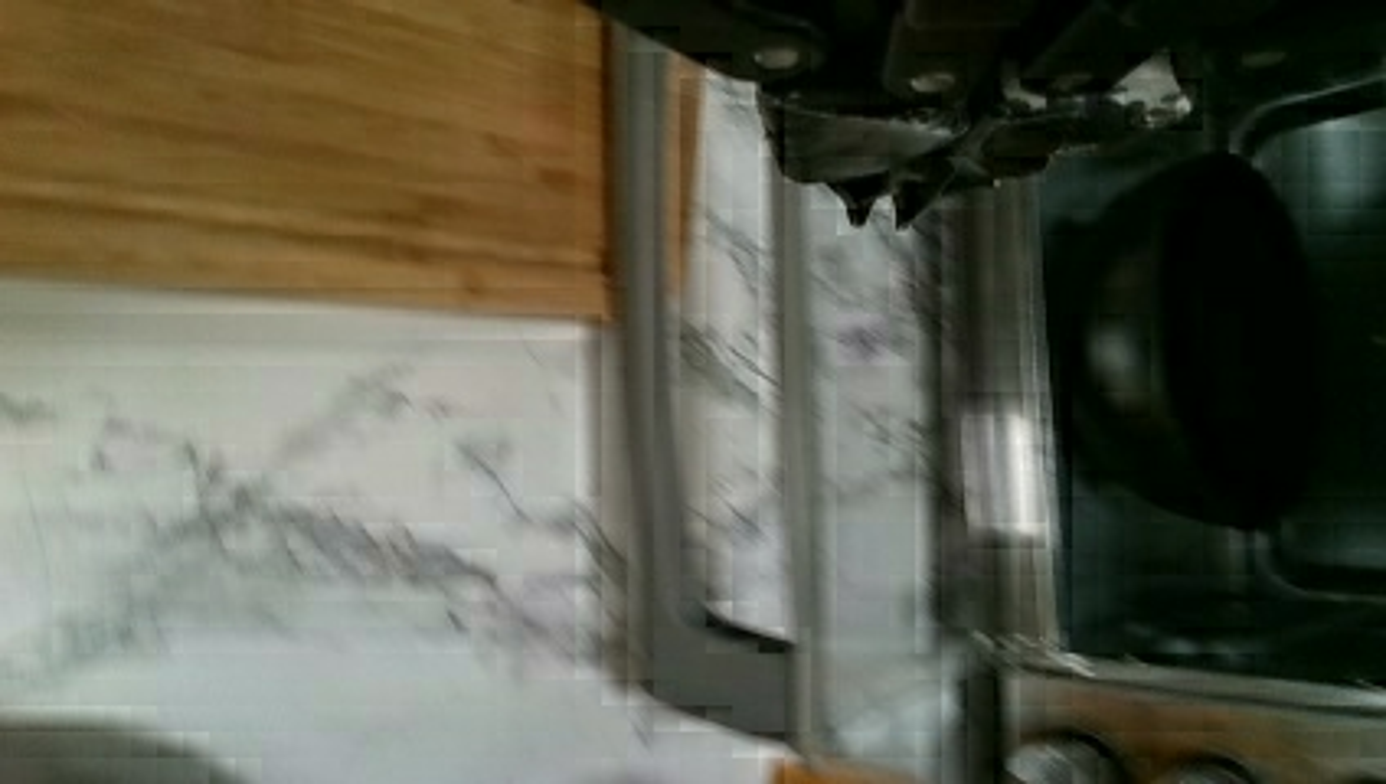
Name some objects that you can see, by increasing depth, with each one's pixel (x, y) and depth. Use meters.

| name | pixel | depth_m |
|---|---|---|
| wooden cutting board | [364, 151] | 0.288 |
| stainless steel stove | [1135, 638] | 0.429 |
| black frying pan | [1184, 331] | 0.473 |

